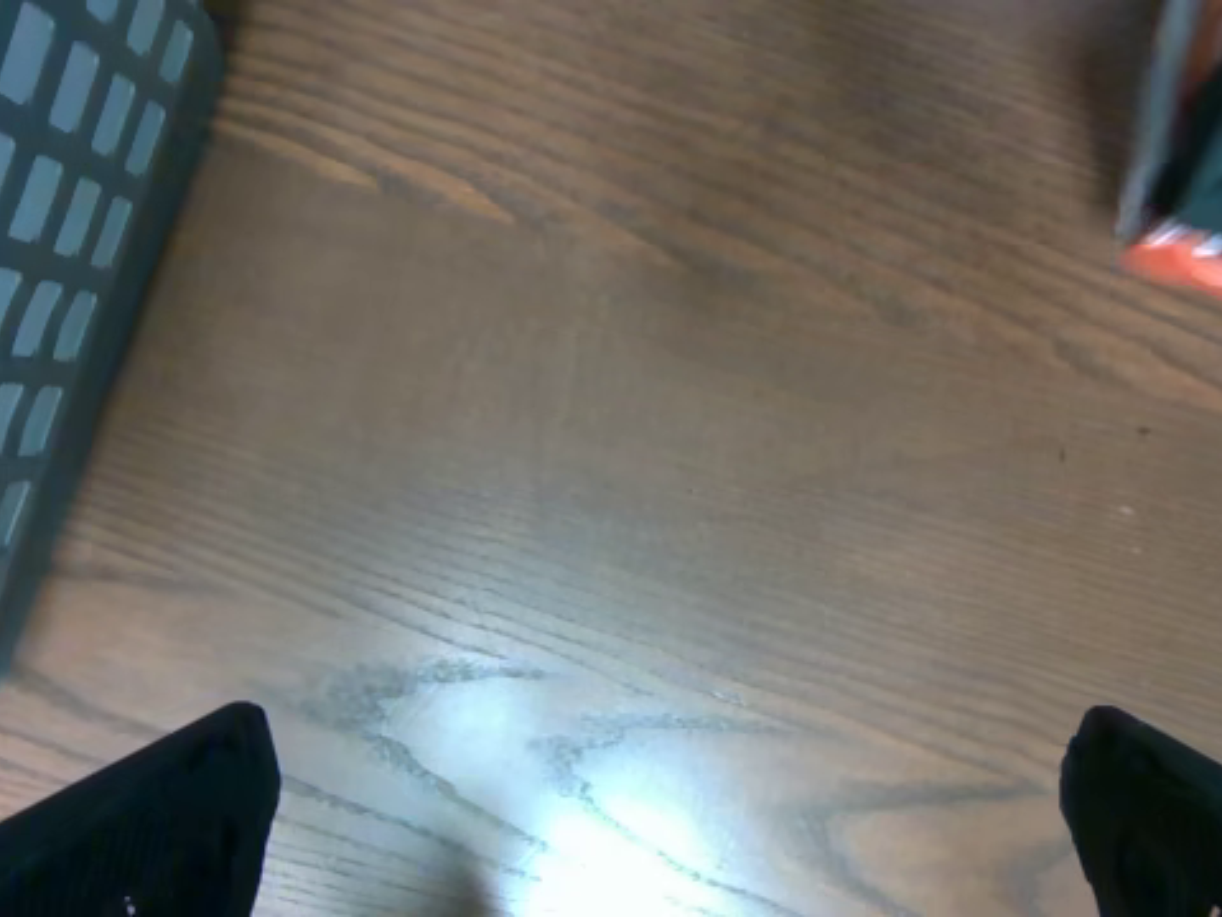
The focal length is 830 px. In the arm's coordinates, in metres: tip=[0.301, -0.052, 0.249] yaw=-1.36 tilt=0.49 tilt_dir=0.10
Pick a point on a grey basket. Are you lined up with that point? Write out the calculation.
Grey basket: pixel (26, 103)
Going straight down, the gripper lands at: (630, 554)
Error right in the picture ≈ -0.177 m
Error up in the picture ≈ 0.138 m
Picture right, in the arm's axes = (cos(yaw), sin(yaw)) = (cos(-1.36), sin(-1.36)) = (0.209, -0.978)
Picture up, in the arm's axes = (-sin(yaw), cos(yaw)) = (0.978, 0.209)
Move = error right * picture right + error up * picture up = -0.177 * (0.209, -0.978) + 0.138 * (0.978, 0.209) = (0.098, 0.202) m
Goal = tip + move = (0.301, -0.052) + (0.098, 0.202) = (0.399, 0.150) m
Length of the move = sqrt(0.098^2 + 0.202^2) = 0.225 m
Lined up (within 0.02 m)? 0.225 >= 0.02, so no
